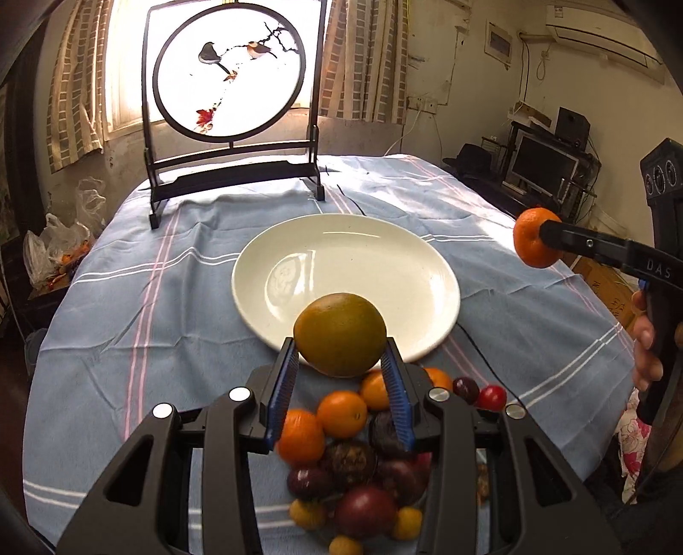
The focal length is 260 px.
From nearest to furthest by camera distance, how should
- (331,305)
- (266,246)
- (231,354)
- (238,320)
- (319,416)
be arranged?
1. (331,305)
2. (319,416)
3. (231,354)
4. (238,320)
5. (266,246)

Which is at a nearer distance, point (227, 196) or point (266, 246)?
point (266, 246)

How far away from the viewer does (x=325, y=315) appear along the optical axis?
105 millimetres

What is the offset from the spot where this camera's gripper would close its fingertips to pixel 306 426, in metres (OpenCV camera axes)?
(-0.022, 0.063, 0.026)

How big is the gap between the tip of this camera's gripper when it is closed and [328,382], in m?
0.105

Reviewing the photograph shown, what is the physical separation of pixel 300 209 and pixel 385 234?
0.608 ft

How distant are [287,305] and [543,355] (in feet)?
1.049

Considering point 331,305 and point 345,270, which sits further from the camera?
point 345,270

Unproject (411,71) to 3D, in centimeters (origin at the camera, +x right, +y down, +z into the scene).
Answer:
(38.0, -109.0, 100.7)

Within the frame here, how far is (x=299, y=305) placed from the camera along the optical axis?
0.282 m

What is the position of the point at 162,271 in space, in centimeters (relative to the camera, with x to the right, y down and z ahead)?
(-24.4, -1.3, 30.5)

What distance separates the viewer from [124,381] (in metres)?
0.182

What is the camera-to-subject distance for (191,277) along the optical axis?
0.944ft

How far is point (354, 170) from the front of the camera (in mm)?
683

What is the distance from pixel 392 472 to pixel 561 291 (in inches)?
16.69

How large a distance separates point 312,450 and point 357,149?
1.336 m

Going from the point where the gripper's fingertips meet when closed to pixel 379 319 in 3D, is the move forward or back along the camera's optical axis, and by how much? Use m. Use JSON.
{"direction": "back", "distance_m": 0.018}

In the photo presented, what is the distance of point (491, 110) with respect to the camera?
46.85 inches

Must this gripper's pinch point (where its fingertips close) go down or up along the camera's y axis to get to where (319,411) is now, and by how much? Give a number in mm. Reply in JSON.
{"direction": "down", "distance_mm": 60}

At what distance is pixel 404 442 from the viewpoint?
70 mm

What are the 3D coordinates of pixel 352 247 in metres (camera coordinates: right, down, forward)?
(0.019, -0.046, 0.372)

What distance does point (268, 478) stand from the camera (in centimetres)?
14.9

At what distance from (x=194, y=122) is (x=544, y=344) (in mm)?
670

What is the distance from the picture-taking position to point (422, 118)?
1.194m

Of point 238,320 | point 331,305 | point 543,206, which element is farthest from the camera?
point 543,206

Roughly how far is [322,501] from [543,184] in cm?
174.4
